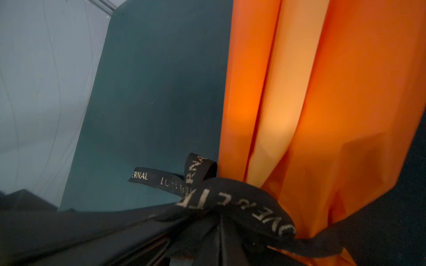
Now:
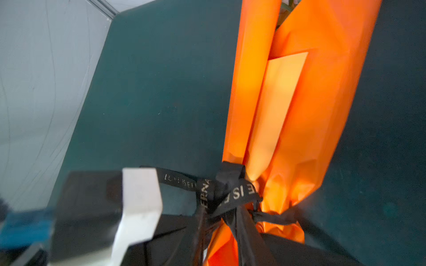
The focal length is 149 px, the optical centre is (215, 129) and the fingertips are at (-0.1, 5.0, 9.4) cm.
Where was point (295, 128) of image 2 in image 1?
[334, 78]
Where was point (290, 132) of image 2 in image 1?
[325, 88]
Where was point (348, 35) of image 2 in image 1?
out of view
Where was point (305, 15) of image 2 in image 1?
out of view
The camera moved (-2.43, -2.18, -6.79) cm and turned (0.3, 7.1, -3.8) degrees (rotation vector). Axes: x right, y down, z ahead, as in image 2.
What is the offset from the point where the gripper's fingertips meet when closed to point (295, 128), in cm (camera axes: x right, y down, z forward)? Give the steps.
In image 1: (334, 78)
Lens distortion: small
Corrected for the turn = (334, 78) rotated by (-0.3, -7.1, 3.8) degrees = (309, 90)
Disparity in y = 90 - 128 = -38 px
Pixels from centre = 90 - 129 = -39 px
Depth = (focal length × move down - pixels from centre × move ahead) / disparity = (149 × (-2.18) - (-39) × (-6.79)) / (-38) = (-324.82 - 264.81) / (-38) = -589.63 / (-38) = 15.5 cm
Right of the camera = (x - centre x) × depth / focal length = (295 - 215) × 15.5 / 149 = 8.3 cm
Down from the camera = (y - centre y) × depth / focal length = (128 - 129) × 15.5 / 149 = -0.1 cm
From the fingertips = (right, down, depth) - fingertips = (8.3, -0.1, 15.5) - (-0.1, 5.0, 9.4) = (8.4, -5.1, 6.1) cm
Between the fingers? no
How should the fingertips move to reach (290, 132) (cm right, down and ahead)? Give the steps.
In image 1: (325, 88)
Lens distortion: small
Corrected for the turn = (325, 88) rotated by (-0.3, -7.1, 3.8) degrees = (301, 98)
Disparity in y = 98 - 132 = -34 px
Pixels from centre = 98 - 129 = -31 px
Depth = (focal length × move down - pixels from centre × move ahead) / disparity = (149 × (-2.18) - (-31) × (-6.79)) / (-34) = (-324.82 - 210.49) / (-34) = -535.31 / (-34) = 15.7 cm
Right of the camera ≈ 7.8 cm
Down from the camera ≈ 0.2 cm
From the fingertips = (right, down, depth) - fingertips = (7.8, 0.2, 15.7) - (-0.1, 5.0, 9.4) = (7.9, -4.8, 6.3) cm
Between the fingers? no
